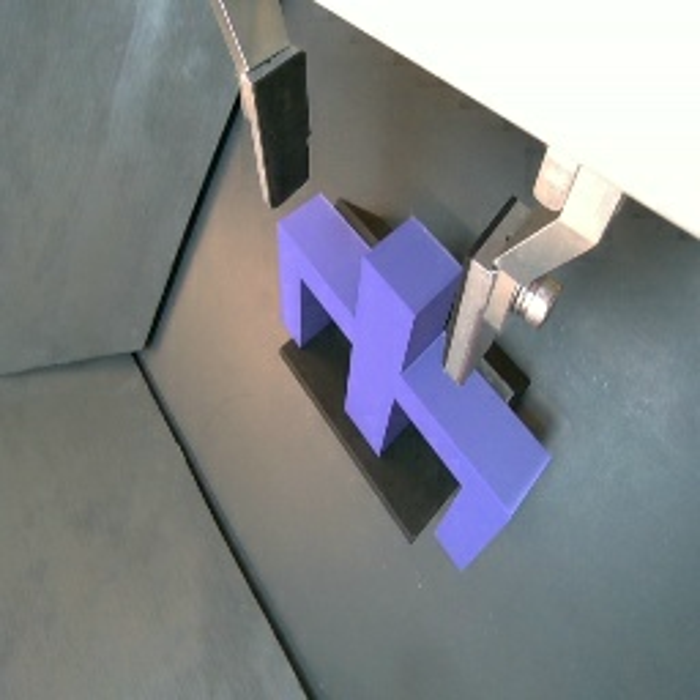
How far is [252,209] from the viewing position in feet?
1.09

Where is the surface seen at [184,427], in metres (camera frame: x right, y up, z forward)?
(-0.143, -0.054, 0.386)

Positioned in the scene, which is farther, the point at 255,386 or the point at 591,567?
the point at 255,386

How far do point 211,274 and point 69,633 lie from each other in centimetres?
23.2

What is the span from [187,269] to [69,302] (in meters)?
0.11

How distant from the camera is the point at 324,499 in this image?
306mm

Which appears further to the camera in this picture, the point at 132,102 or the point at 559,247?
the point at 132,102

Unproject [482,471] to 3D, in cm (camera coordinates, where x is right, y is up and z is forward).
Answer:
(5.7, -3.8, 17.4)

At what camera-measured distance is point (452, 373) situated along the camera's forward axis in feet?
0.43

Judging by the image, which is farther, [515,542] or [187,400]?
[187,400]

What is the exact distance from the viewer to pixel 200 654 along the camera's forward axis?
0.32 m

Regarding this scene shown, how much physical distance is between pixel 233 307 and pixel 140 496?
0.15 m

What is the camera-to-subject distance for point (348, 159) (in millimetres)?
287

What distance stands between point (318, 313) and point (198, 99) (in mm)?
170

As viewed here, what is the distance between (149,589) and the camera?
333 millimetres

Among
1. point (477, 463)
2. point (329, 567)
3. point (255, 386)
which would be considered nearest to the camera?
point (477, 463)

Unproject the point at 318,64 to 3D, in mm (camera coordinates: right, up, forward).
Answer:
(-17, 150, 297)

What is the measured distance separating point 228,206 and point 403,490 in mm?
222

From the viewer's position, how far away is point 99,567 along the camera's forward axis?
338 mm

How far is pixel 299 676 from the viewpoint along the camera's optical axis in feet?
1.05

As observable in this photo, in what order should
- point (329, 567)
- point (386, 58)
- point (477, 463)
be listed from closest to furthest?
point (477, 463) → point (386, 58) → point (329, 567)

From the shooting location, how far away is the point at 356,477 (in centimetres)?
29.0

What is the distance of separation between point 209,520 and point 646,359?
1.045ft
